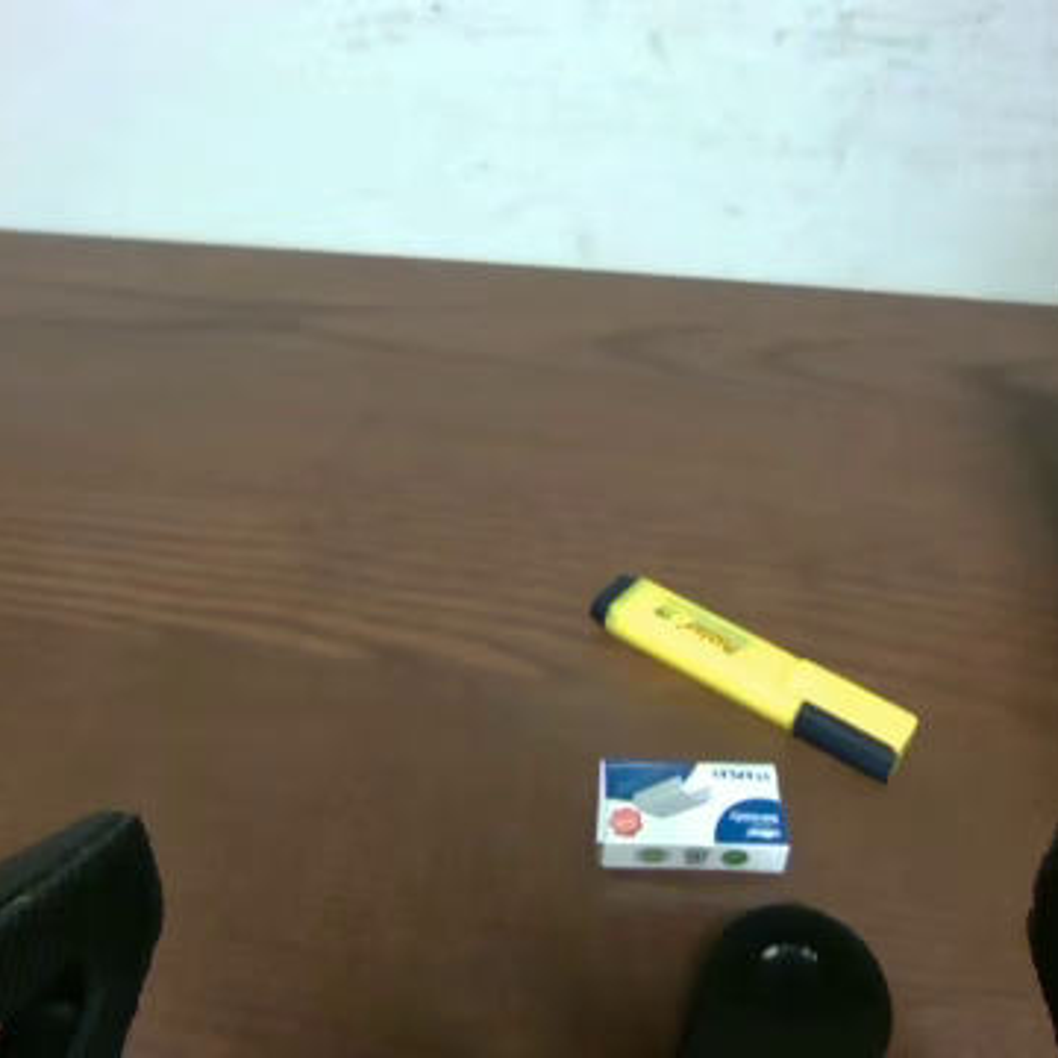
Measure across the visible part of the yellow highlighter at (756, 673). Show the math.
Real size ≈ 11.5 cm
Edge pixels: (602, 592), (904, 752)
Size in the image = sqrt((904 - 602)^2 + (752 - 592)^2) = 342 px
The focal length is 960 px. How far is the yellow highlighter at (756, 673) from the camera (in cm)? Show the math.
Depth = focal length * real size / size in the image = 960 * 11.5 / 342 = 32.3 cm
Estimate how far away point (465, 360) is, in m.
0.511
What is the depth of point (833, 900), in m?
0.266
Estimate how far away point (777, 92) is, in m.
0.537
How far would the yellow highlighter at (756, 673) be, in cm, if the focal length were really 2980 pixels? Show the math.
Depth = focal length * real size / size in the image = 2980 * 11.5 / 342 = 100.2 cm
